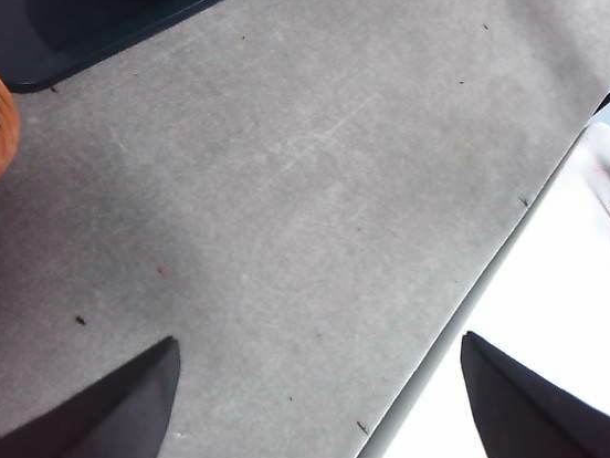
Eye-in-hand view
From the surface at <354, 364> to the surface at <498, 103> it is 25.5 centimeters.
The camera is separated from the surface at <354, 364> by 29.3 centimeters.
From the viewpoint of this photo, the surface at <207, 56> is 31.3 centimeters away.
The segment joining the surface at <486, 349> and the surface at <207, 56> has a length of 26.4 centimeters.
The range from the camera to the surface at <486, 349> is 10.8 centimeters.
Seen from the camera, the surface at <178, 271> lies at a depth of 26.8 centimeters.
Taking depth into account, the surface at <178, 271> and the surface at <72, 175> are 7.2 centimeters apart.
